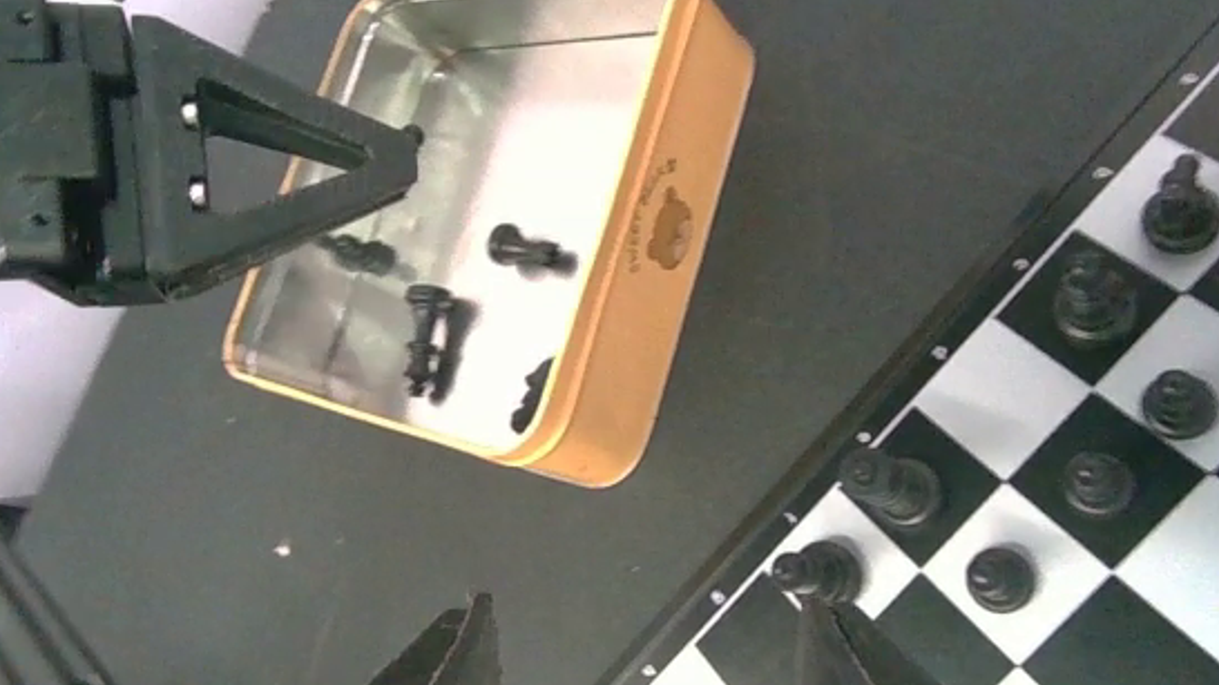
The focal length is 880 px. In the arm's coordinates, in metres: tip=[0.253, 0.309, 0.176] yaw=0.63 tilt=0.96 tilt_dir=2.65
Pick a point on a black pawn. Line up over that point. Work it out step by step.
Black pawn: pixel (822, 572)
Spot straight below the gripper: (972, 670)
Error right in the image ≈ -0.031 m
Error up in the image ≈ 0.024 m
Image right, in the arm's axes = (cos(yaw), sin(yaw)) = (cos(0.63), sin(0.63)) = (0.808, 0.589)
Image up, in the arm's axes = (-sin(yaw), cos(yaw)) = (-0.589, 0.808)
Move = error right * image right + error up * image up = -0.031 * (0.808, 0.589) + 0.024 * (-0.589, 0.808) = (-0.039, 0.001) m
New position = tip + move = (0.253, 0.309) + (-0.039, 0.001) = (0.214, 0.310) m
Length of the move = sqrt((-0.039)^2 + 0.001^2) = 0.039 m
Lined up before the move (within 0.02 m)? 0.039 >= 0.02, so no
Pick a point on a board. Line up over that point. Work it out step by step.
Board: pixel (1164, 679)
Spot straight below the gripper: (972, 670)
Error right in the image ≈ 0.041 m
Error up in the image ≈ -0.003 m
Image right, in the arm's axes = (cos(yaw), sin(yaw)) = (cos(0.63), sin(0.63)) = (0.808, 0.589)
Image up, in the arm's axes = (-sin(yaw), cos(yaw)) = (-0.589, 0.808)
Move = error right * image right + error up * image up = 0.041 * (0.808, 0.589) + (-0.003) * (-0.589, 0.808) = (0.035, 0.022) m
New position = tip + move = (0.253, 0.309) + (0.035, 0.022) = (0.288, 0.331) m
Length of the move = sqrt(0.035^2 + 0.022^2) = 0.041 m
Lined up before the move (within 0.02 m)? 0.041 >= 0.02, so no
